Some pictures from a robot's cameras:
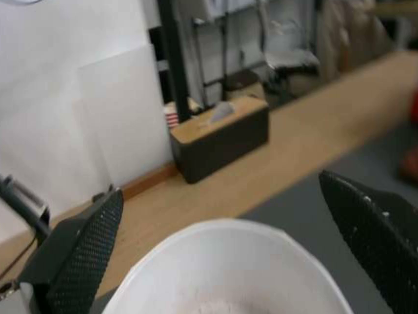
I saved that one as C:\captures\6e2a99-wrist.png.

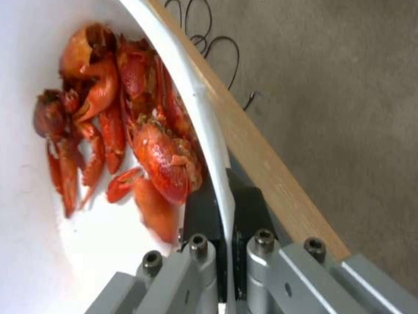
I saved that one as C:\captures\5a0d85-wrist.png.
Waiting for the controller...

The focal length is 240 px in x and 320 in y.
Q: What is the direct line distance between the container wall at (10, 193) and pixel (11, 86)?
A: Somewhere around 6.8cm.
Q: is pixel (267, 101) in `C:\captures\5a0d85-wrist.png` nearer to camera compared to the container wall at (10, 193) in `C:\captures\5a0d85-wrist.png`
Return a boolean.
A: False
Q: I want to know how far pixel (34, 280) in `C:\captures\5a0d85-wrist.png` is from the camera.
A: I'd say 19.6cm.
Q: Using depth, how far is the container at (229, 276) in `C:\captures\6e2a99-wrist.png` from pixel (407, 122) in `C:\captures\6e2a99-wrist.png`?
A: Roughly 54.8cm.
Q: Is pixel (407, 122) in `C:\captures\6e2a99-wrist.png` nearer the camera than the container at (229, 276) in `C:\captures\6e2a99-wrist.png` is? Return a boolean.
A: False
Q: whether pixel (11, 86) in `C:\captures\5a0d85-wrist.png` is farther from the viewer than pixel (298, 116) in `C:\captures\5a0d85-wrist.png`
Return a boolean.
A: False
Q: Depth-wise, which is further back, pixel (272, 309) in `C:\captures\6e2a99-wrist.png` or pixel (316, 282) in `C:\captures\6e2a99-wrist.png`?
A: Pixel (272, 309) in `C:\captures\6e2a99-wrist.png`.
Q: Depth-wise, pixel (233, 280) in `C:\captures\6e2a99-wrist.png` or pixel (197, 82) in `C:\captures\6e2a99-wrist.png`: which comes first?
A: Pretty sure it's pixel (233, 280) in `C:\captures\6e2a99-wrist.png`.
